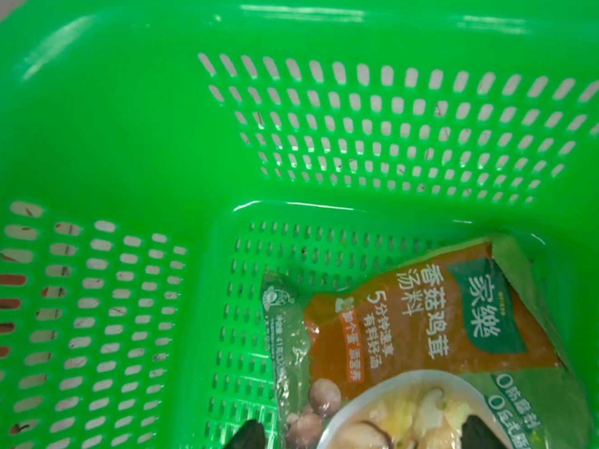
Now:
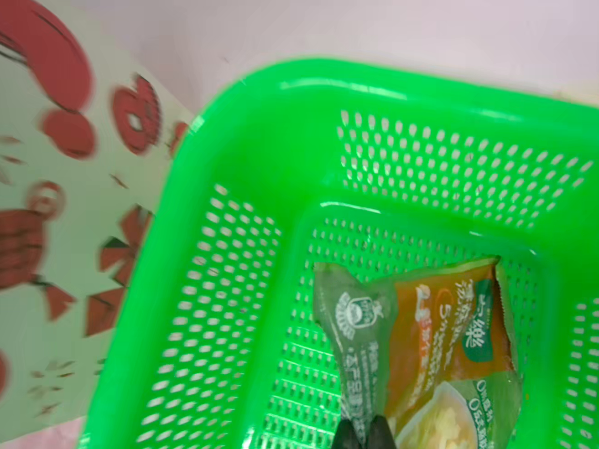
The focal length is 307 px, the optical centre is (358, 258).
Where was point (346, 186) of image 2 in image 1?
[268, 175]
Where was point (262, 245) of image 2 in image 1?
[151, 274]
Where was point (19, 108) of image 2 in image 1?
out of view
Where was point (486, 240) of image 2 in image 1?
[470, 228]
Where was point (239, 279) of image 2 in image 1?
[116, 323]
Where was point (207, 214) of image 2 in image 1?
[6, 252]
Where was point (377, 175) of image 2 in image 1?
[300, 155]
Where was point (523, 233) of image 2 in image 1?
[520, 213]
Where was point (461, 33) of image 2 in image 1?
out of view
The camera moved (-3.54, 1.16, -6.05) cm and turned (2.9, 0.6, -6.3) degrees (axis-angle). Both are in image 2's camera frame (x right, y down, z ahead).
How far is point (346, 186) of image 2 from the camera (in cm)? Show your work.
Match in image 1: (268, 175)
Lens distortion: small
Corrected for the turn = (268, 175) rotated by (-2.9, -0.6, 6.3) degrees = (274, 182)
Disparity in x = 274 − 346 = -72 px
Pixels from centre = 274 − 358 = -84 px
Depth = (focal length × move right − pixels from centre × move ahead) / disparity = (307 × (-3.54) − (-84) × (-6.05)) / (-72) = (-1086.78 − 508.2) / (-72) = -1594.98 / (-72) = 22.2 cm
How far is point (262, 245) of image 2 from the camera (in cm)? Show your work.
Match in image 1: (151, 274)
Lens distortion: small
Corrected for the turn = (151, 274) rotated by (-2.9, -0.6, 6.3) degrees = (144, 267)
Disparity in x = 144 − 262 = -118 px
Pixels from centre = 144 − 358 = -214 px
Depth = (focal length × move right − pixels from centre × move ahead) / disparity = (307 × (-3.54) − (-214) × (-6.05)) / (-118) = (-1086.78 − 1294.7) / (-118) = -2381.48 / (-118) = 20.2 cm
